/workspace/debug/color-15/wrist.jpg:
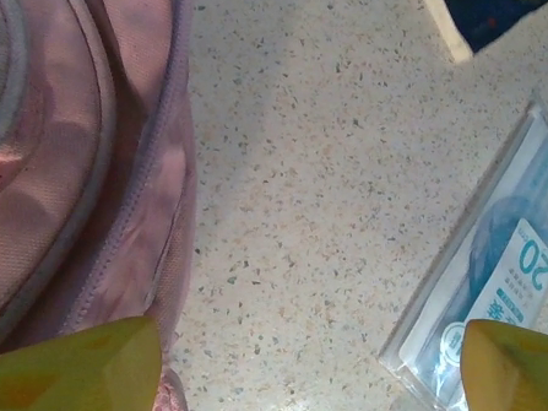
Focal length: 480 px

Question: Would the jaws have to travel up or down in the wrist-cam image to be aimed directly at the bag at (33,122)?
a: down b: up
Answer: b

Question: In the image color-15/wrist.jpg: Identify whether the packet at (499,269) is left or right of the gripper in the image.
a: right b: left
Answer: a

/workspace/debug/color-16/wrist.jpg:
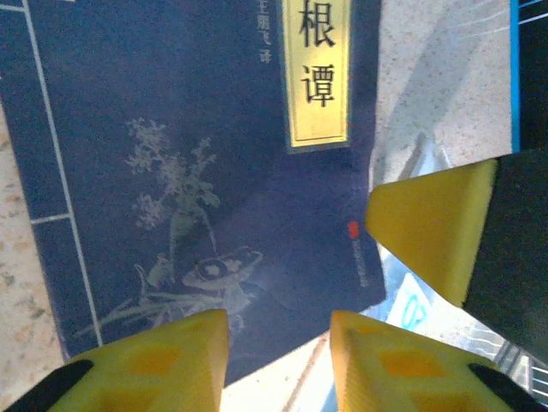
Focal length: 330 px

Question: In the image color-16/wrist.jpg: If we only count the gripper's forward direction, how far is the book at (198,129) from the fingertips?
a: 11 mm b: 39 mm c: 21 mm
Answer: b

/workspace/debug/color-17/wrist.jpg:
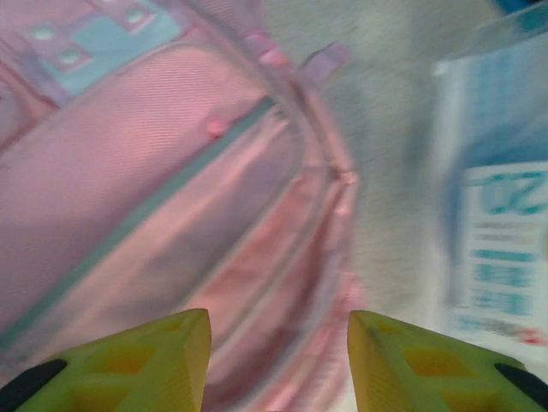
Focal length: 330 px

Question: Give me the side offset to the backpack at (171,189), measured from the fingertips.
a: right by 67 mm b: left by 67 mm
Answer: b

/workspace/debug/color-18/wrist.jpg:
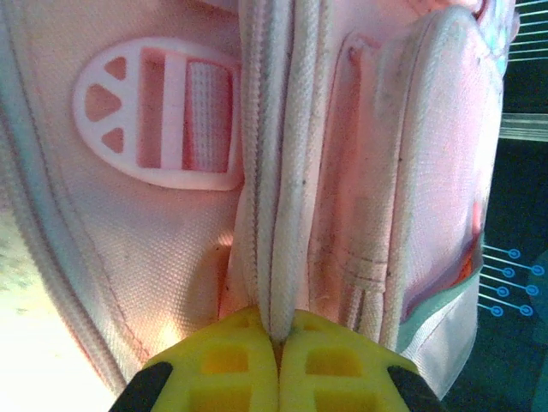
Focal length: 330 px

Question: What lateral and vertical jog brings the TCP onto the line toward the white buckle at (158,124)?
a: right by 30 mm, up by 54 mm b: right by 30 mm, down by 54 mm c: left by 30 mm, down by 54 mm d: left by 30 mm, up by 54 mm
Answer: d

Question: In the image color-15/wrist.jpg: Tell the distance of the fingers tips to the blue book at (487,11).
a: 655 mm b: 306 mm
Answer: b

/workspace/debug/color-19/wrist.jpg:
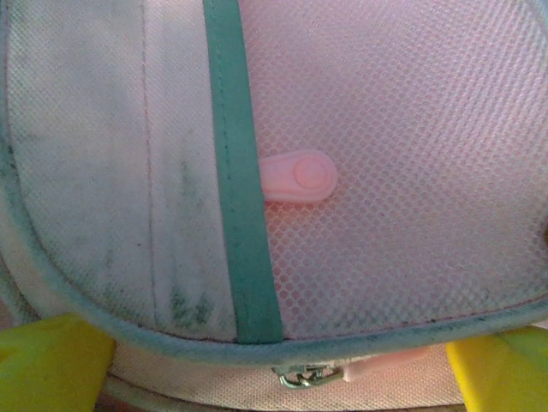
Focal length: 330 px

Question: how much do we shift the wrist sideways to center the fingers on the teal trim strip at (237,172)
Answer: left by 11 mm

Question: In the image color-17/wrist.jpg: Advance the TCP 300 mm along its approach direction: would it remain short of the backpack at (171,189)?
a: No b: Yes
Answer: a

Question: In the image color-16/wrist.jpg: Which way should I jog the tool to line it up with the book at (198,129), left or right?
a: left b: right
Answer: a

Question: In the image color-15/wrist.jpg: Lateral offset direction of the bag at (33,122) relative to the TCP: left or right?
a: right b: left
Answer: b

